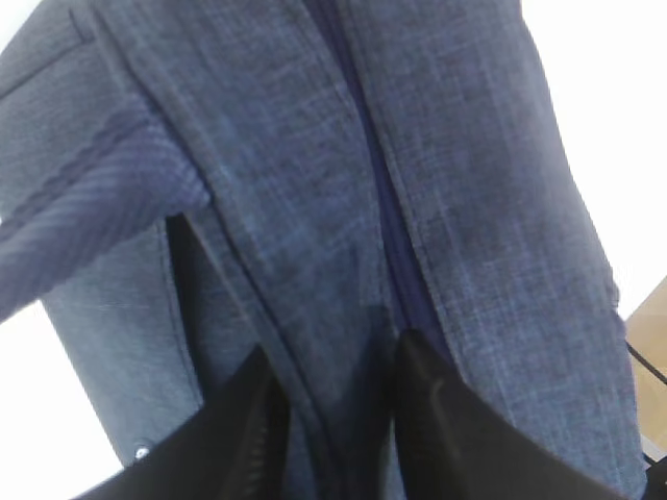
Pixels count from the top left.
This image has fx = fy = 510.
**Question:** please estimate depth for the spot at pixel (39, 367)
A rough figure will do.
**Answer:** about 26 centimeters

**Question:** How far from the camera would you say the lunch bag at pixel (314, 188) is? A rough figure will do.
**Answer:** about 10 centimeters

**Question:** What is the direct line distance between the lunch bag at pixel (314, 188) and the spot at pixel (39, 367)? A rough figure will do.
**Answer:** about 24 centimeters

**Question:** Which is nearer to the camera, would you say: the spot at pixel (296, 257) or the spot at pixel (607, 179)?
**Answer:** the spot at pixel (296, 257)

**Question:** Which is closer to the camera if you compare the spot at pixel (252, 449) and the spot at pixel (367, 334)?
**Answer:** the spot at pixel (252, 449)

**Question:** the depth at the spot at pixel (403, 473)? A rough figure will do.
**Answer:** about 11 centimeters

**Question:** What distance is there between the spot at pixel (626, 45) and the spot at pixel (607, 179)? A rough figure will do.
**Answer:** about 9 centimeters

